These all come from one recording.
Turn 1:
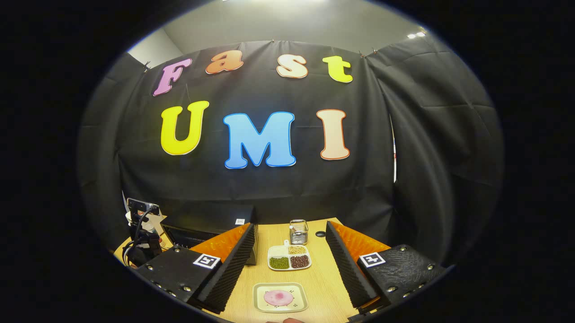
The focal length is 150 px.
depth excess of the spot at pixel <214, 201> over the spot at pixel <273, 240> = 8.9 cm
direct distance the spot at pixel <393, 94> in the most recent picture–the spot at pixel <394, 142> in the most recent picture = 38.5 cm
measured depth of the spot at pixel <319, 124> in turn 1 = 70.1 cm
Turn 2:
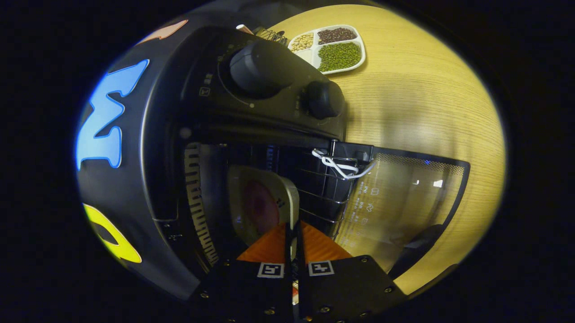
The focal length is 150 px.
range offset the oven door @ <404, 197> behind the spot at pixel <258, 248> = 2.7 cm
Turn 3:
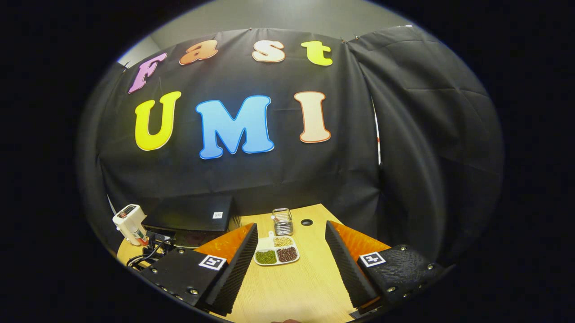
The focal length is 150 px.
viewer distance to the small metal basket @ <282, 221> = 53.4 cm
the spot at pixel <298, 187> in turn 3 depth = 71.0 cm
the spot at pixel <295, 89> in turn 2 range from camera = 8.5 cm
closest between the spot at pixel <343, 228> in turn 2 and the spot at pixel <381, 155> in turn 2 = the spot at pixel <381, 155> in turn 2
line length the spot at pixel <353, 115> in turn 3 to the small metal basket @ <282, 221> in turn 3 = 72.4 cm
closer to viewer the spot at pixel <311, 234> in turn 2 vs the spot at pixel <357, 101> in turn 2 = the spot at pixel <311, 234> in turn 2
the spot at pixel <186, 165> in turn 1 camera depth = 60.0 cm
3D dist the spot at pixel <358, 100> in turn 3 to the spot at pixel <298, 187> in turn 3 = 68.0 cm
